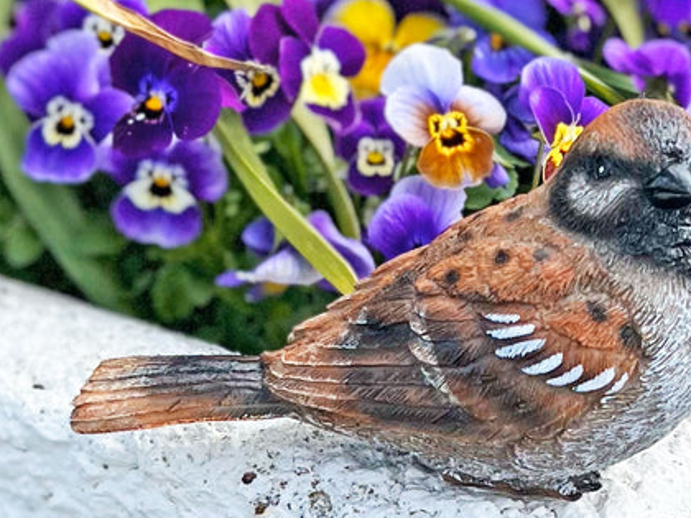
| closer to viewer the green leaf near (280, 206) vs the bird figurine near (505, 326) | The bird figurine. |
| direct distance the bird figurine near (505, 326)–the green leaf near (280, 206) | 9.6 cm. |
